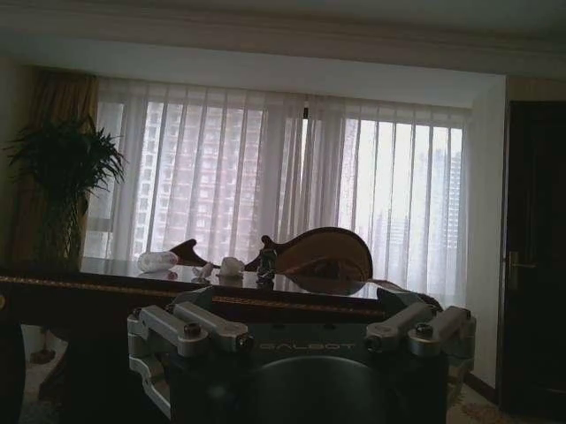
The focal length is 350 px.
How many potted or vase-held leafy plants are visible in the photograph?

One plant

camera distance: the spot seen at (x=157, y=261) less than the spot at pixel (x=18, y=125)?

Yes

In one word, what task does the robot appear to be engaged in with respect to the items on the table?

Tidying

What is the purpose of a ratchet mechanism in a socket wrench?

It allows the handle to swing back freely while turning the fastener in only one direction.

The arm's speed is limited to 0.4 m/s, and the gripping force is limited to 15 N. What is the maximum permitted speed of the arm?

The maximum permitted speed of the arm is 0.4 m/s.

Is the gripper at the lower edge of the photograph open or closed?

The gripper is open, with its two fingers set well apart.

